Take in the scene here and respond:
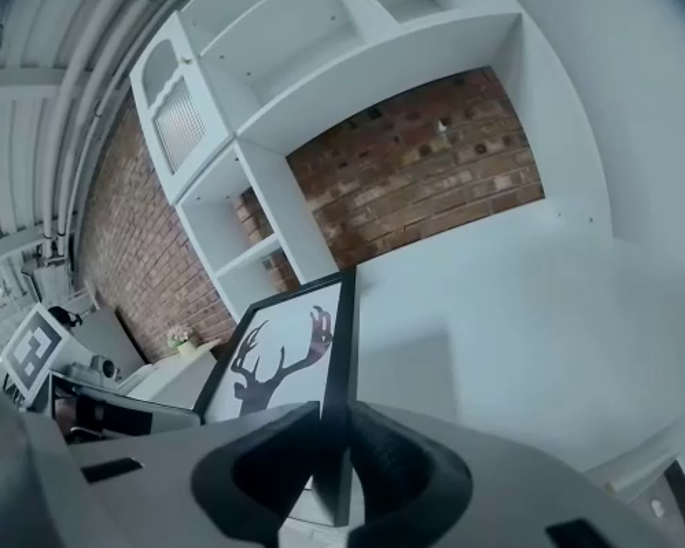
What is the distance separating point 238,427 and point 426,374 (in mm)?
222

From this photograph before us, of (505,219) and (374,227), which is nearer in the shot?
(505,219)

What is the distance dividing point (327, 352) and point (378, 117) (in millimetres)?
737

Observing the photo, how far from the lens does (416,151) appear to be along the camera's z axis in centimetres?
60.2

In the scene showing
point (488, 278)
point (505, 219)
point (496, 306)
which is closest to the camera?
point (496, 306)

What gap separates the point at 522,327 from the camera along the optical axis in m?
0.203

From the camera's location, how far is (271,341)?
0.152 metres

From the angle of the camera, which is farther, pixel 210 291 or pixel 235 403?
pixel 210 291

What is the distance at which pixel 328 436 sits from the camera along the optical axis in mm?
93

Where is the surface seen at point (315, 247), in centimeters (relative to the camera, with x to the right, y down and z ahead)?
(-7.6, -7.3, 57.4)

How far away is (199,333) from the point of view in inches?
44.45

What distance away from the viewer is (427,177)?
618 millimetres

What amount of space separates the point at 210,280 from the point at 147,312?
0.955 m

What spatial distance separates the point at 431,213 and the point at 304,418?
0.694 metres

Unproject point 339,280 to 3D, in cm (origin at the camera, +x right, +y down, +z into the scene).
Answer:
(-0.2, 0.6, 18.4)

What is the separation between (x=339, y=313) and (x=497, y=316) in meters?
0.241

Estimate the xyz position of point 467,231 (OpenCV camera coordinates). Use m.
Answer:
(0.360, -0.130, 0.552)

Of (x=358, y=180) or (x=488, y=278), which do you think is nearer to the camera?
(x=488, y=278)

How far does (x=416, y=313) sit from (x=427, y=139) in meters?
0.559

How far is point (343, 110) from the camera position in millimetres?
507

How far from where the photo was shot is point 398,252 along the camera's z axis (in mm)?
632

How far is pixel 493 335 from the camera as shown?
0.219 metres

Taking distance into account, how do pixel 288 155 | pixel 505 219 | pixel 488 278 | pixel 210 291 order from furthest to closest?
pixel 210 291 → pixel 288 155 → pixel 505 219 → pixel 488 278
